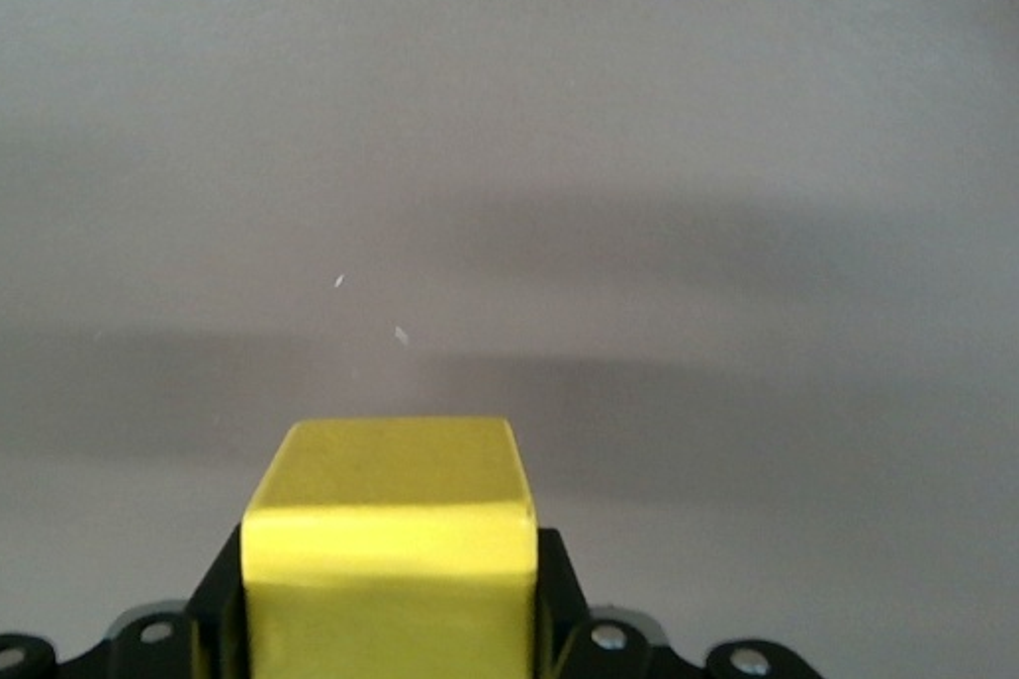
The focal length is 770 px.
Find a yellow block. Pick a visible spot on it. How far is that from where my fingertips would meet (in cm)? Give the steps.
Where the fingertips would meet: at (403, 569), depth ≈ 16.4 cm
Yellow block: at (390, 529), depth ≈ 12.8 cm
Forward = object depth - fingertip depth = 12.8 - 16.4 = -3.6 cm
Right of the fingertips ≈ 0.0 cm
Down from the fingertips ≈ -2.0 cm
Total distance = sqrt(forward^2 + right^2 + down^2) = sqrt((-3.6)^2 + 0.0^2 + (-2.0)^2) = 4.1 cm
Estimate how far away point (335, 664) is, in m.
0.130
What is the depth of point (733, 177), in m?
0.267
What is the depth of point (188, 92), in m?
0.253
